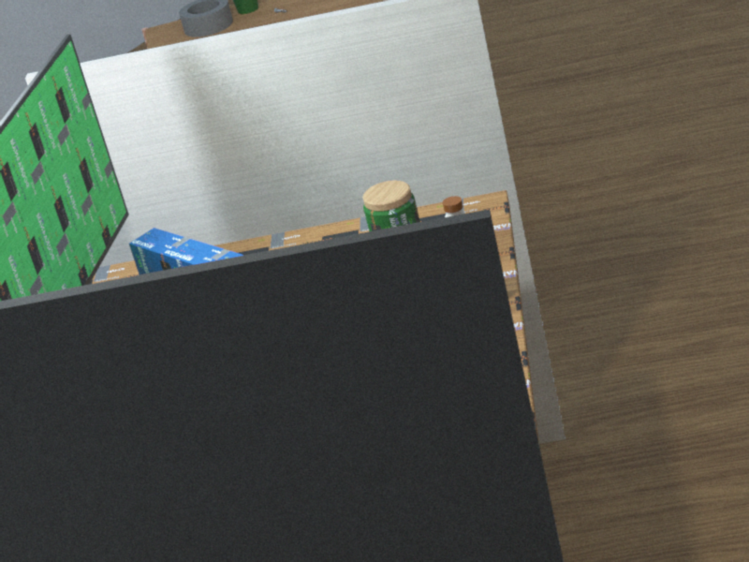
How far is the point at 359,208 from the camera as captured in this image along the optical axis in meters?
3.342

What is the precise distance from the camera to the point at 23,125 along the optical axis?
8.861 feet

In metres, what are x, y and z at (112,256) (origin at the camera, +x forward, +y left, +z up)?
(3.398, 0.497, 0.047)

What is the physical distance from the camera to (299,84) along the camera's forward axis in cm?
321.8

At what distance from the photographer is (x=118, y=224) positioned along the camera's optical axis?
3019 mm

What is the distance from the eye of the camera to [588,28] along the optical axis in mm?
5358

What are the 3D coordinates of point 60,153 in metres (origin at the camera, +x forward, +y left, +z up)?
(2.819, 0.495, 0.201)

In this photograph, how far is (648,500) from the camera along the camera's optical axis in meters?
3.375

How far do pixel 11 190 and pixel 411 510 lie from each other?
31.60 inches

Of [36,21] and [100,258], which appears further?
[36,21]

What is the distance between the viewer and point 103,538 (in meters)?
2.314

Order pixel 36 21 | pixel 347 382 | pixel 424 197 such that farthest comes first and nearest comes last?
pixel 36 21, pixel 424 197, pixel 347 382

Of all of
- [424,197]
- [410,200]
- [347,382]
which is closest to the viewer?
[347,382]

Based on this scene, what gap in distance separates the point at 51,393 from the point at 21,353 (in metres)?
0.066

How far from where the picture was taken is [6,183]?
2.623m

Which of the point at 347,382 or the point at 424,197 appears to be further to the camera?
the point at 424,197

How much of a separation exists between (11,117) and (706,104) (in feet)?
8.323

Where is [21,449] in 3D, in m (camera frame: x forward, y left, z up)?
(2.245, 0.443, -0.211)

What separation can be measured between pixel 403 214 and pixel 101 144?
52.8 cm

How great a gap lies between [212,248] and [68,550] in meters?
0.600

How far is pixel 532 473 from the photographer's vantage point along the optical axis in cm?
225.7

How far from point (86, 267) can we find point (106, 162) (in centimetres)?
21.4
